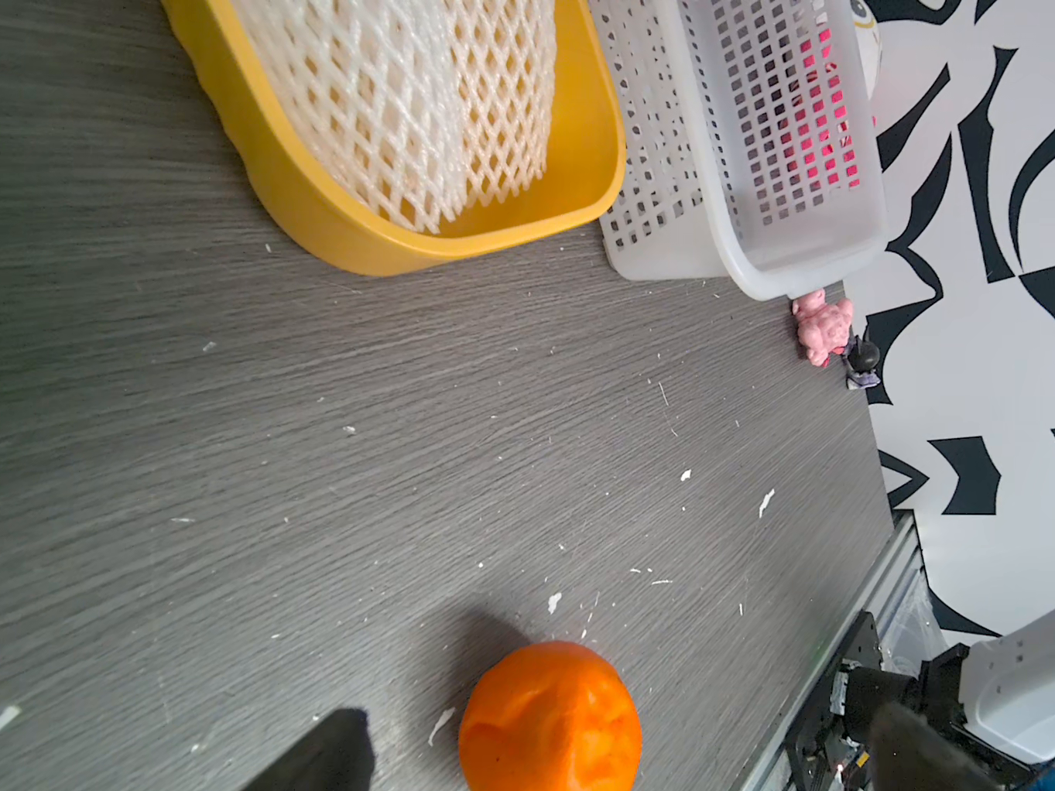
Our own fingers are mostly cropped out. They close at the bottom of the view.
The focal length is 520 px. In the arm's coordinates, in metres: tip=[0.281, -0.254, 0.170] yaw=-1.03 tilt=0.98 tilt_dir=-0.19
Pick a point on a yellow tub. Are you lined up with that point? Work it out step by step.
Yellow tub: at (338, 230)
Spot straight below the gripper: (332, 645)
Error right in the image ≈ -0.027 m
Error up in the image ≈ 0.130 m
Image right, in the arm's axes = (cos(yaw), sin(yaw)) = (cos(-1.03), sin(-1.03)) = (0.515, -0.857)
Image up, in the arm's axes = (-sin(yaw), cos(yaw)) = (0.857, 0.515)
Move = error right · image right + error up · image up = -0.027 · (0.515, -0.857) + 0.130 · (0.857, 0.515) = (0.098, 0.090) m
Goal = tip + move = (0.281, -0.254) + (0.098, 0.090) = (0.379, -0.164) m
Distance to move = √(0.098² + 0.090²) = 0.133 m
Lined up (within 0.02 m)? 0.133 ≥ 0.02, so no
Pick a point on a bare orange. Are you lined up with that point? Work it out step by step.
Bare orange: at (549, 727)
Spot straight below the gripper: (332, 645)
Error right in the image ≈ 0.066 m
Error up in the image ≈ -0.030 m
Image right, in the arm's axes = (cos(yaw), sin(yaw)) = (cos(-1.03), sin(-1.03)) = (0.515, -0.857)
Image up, in the arm's axes = (-sin(yaw), cos(yaw)) = (0.857, 0.515)
Move = error right · image right + error up · image up = 0.066 · (0.515, -0.857) + (-0.030) · (0.857, 0.515) = (0.008, -0.072) m
Goal = tip + move = (0.281, -0.254) + (0.008, -0.072) = (0.289, -0.326) m
Distance to move = √(0.008² + (-0.072)²) = 0.072 m
Lined up (within 0.02 m)? 0.072 ≥ 0.02, so no
